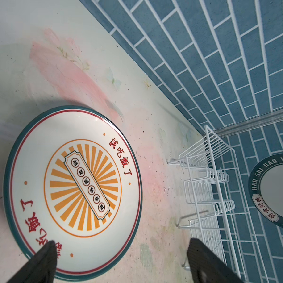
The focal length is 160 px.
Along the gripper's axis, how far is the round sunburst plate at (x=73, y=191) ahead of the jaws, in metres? 0.106 metres
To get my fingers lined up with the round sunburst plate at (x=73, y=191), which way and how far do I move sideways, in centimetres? 6.2 centimetres to the left
